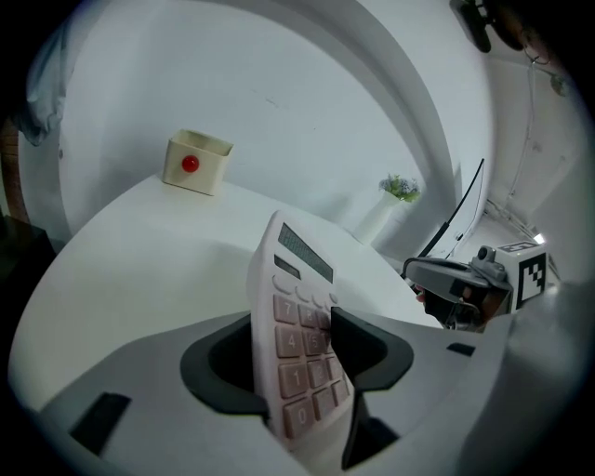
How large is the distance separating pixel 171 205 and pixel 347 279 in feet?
1.138

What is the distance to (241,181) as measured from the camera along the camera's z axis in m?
0.477

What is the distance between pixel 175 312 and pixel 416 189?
68.7 centimetres

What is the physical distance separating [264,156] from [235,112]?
17.7 cm

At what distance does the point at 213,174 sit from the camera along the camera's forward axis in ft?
0.746

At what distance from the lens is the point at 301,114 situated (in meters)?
0.397

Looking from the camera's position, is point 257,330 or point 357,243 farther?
point 357,243

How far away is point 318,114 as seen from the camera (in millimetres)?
410

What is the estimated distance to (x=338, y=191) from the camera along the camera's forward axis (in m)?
0.632

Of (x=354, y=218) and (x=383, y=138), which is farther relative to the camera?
(x=354, y=218)

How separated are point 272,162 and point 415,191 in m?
0.545

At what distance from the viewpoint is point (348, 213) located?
73.4cm

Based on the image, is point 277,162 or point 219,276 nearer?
point 219,276

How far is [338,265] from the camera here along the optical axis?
0.309 metres

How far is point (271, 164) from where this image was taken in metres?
0.475

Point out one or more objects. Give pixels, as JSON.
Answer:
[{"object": "calculator", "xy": [295, 264]}]

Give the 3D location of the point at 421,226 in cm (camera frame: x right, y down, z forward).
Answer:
(124.9, -11.9, 114.1)

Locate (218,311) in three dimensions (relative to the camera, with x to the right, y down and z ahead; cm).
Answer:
(-7.1, 6.6, 10.7)
